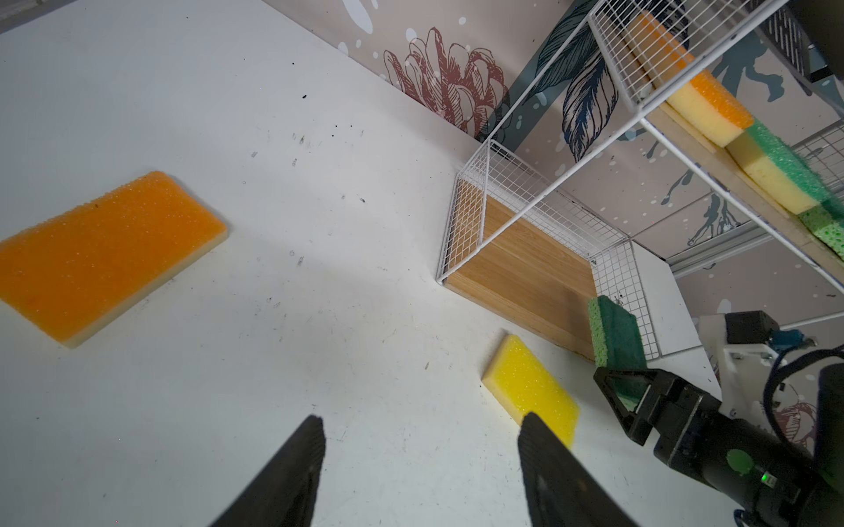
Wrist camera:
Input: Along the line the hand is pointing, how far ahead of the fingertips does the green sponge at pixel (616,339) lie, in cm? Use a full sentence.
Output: Measured along the approach axis, the fingertips are short of the green sponge at pixel (616,339) by 21.1 centimetres.
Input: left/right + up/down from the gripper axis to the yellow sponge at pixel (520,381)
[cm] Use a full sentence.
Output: In the gripper's frame, pointing the fingers straight at the yellow sponge at pixel (520,381) calls for a shift of 11.3 centimetres right and 17.3 centimetres down.
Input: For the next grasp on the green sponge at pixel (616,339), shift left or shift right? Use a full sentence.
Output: To grasp the green sponge at pixel (616,339), the jaws have to slide right.
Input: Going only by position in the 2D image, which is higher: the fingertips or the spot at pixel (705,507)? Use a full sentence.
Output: In the 2D image, the fingertips appear higher than the spot at pixel (705,507).
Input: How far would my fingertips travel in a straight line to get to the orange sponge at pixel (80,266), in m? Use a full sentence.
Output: The Euclidean distance from the gripper fingertips to the orange sponge at pixel (80,266) is 0.245 metres.
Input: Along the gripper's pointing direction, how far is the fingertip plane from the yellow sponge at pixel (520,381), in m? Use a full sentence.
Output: The gripper's remaining advance to be level with the yellow sponge at pixel (520,381) is 0.172 metres.
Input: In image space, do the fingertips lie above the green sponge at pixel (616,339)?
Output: No.
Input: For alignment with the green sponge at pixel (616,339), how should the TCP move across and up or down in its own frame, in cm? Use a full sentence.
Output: To center the green sponge at pixel (616,339) on the tool axis, the gripper moves 23.8 centimetres right and 15.3 centimetres down.
